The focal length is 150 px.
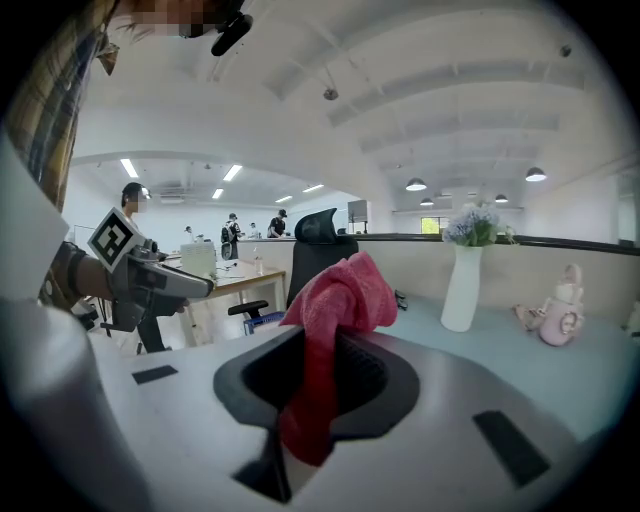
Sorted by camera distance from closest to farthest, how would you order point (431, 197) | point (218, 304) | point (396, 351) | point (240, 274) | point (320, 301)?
1. point (396, 351)
2. point (320, 301)
3. point (240, 274)
4. point (218, 304)
5. point (431, 197)

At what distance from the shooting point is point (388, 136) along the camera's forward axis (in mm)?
2982

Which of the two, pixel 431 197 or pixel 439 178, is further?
pixel 431 197

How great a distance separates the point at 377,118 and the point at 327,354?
406.5cm

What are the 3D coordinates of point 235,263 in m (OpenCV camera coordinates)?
(-0.938, 0.127, 1.528)

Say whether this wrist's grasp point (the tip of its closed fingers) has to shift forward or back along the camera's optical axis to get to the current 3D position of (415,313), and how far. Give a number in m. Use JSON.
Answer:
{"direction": "forward", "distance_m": 0.327}

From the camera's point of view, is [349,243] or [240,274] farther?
[240,274]

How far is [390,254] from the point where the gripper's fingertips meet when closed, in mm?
607

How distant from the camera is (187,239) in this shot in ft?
12.470

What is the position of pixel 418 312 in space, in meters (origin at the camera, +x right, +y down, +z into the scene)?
(0.330, 0.205, 0.438)

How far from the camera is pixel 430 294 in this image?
20.36 inches

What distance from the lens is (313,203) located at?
5.462 metres

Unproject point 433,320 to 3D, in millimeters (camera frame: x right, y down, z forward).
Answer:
(348, 212, 378)

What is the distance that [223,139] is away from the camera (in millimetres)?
1577

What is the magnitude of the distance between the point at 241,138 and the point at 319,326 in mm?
2662

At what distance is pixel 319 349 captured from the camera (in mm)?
86

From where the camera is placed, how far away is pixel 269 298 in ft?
4.328

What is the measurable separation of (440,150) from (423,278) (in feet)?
14.345

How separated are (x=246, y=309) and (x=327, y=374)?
879 millimetres

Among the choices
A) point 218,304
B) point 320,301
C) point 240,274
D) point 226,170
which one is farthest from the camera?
point 226,170

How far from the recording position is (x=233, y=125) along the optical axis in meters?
1.604

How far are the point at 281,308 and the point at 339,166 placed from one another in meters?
3.497

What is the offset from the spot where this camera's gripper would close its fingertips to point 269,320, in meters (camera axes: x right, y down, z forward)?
(-0.294, 0.349, 0.708)

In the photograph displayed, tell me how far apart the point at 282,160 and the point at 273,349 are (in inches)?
114.42

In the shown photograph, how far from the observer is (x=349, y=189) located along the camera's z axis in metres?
3.899

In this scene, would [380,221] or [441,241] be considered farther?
[380,221]

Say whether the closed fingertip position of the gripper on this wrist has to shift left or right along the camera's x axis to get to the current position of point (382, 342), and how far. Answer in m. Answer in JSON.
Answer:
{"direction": "right", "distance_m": 0.040}
